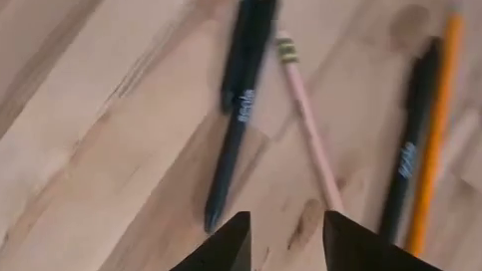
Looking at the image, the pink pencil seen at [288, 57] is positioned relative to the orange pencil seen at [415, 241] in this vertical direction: up.
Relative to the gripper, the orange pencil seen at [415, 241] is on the right.
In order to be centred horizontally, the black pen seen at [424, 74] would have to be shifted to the left.
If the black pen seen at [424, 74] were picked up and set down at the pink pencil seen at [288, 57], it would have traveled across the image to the left.
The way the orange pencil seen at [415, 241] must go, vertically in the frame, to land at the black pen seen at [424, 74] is up.
